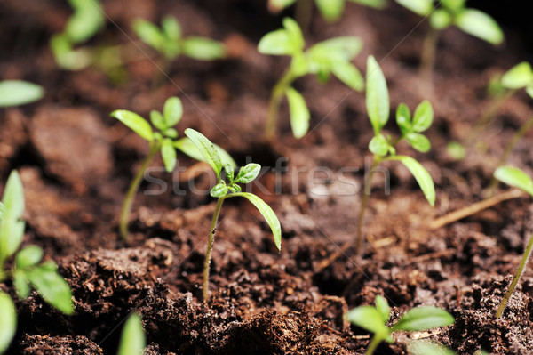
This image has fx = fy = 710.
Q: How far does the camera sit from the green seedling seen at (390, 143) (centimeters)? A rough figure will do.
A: About 24cm.
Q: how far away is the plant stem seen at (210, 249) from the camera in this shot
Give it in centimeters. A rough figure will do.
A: About 22cm.
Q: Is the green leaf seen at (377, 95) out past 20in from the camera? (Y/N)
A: N.
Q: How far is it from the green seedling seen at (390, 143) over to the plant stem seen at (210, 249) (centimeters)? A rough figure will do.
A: They're about 7cm apart.
